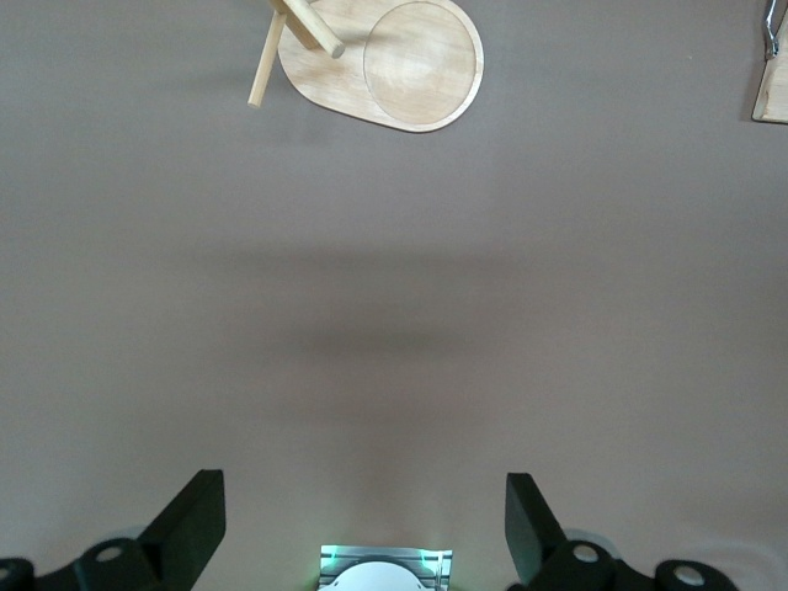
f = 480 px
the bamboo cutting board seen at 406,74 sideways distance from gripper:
right by 1.9 centimeters
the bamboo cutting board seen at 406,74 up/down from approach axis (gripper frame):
up by 26.9 centimeters
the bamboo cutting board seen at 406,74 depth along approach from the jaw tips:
35.9 centimeters
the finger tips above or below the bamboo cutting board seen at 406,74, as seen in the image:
below
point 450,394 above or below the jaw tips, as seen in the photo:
above
